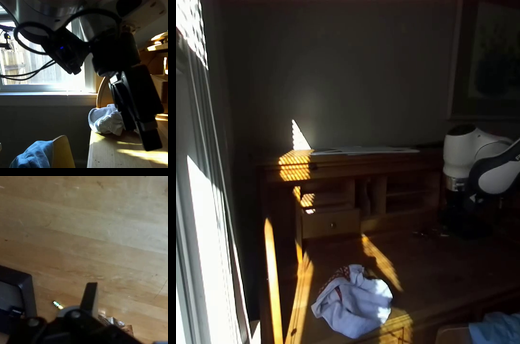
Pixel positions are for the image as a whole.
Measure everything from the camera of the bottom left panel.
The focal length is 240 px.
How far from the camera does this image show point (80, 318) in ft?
0.38

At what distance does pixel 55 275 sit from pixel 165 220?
0.806 feet

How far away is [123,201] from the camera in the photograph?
341mm

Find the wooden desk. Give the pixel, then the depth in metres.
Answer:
(135, 224), 0.351 metres

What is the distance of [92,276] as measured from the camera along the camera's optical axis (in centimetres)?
44.1

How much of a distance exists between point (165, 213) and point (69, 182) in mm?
152

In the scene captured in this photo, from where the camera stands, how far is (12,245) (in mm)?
487

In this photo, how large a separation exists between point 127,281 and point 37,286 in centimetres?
20.7

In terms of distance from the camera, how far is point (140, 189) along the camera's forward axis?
321mm

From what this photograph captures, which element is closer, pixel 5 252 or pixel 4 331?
pixel 5 252

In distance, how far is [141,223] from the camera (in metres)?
0.35

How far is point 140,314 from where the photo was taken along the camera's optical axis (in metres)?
0.44

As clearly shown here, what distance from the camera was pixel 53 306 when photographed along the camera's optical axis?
534mm

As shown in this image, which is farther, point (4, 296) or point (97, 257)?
point (4, 296)

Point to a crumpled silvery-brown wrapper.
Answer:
(113, 321)

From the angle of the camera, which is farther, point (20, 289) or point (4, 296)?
point (4, 296)

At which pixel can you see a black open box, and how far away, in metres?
[28, 288], 0.500 metres

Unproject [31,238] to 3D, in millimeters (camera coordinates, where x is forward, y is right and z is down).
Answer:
(457, -96, -39)

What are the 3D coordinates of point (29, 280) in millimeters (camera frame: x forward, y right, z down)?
(501, -110, 43)

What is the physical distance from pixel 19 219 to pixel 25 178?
0.08 meters
